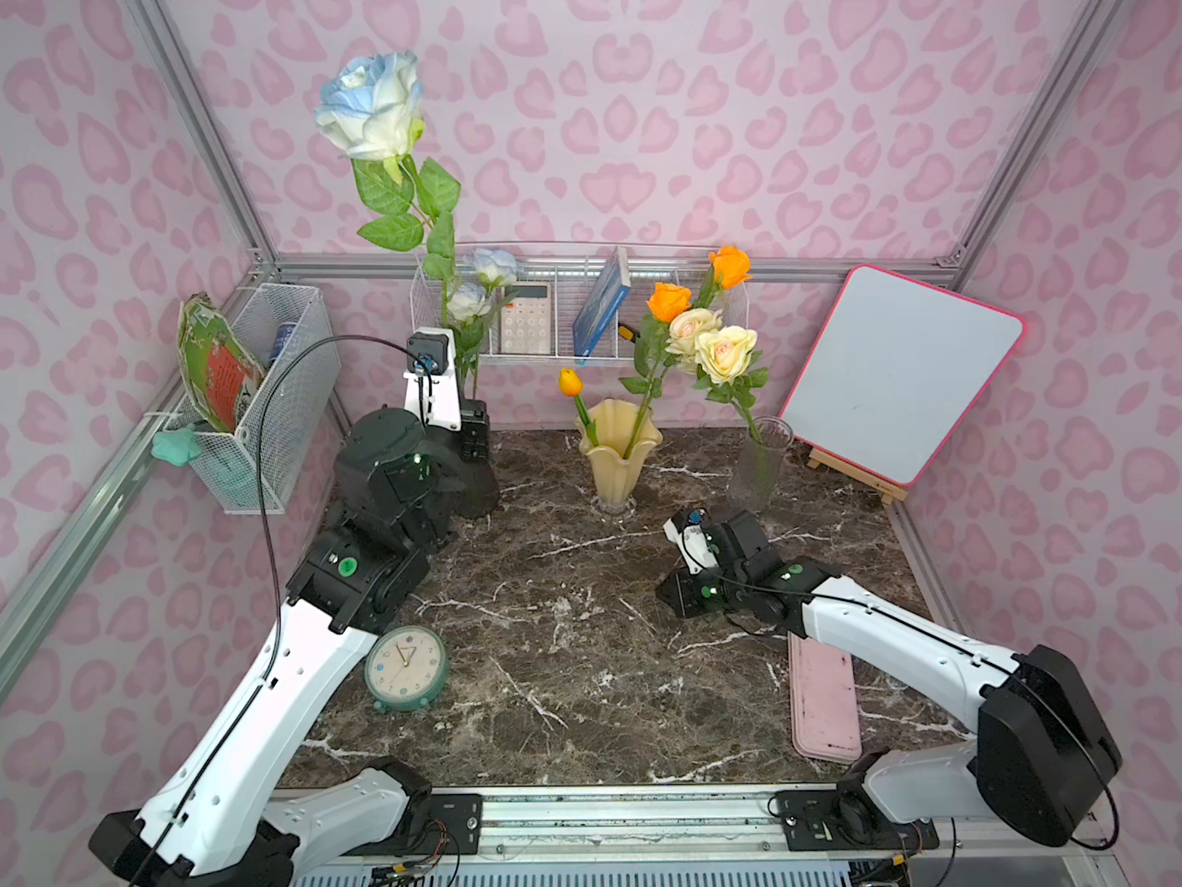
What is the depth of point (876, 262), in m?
0.97
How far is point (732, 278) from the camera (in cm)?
85.7
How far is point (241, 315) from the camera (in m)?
0.85
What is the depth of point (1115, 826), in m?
0.40
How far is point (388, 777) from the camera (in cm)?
65.2
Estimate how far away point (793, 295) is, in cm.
103.1
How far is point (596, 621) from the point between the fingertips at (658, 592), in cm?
15.1
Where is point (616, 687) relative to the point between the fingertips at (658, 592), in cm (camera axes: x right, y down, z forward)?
-6.3, 15.6, 2.5
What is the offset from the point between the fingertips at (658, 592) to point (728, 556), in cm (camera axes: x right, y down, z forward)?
6.2, -8.1, -17.1
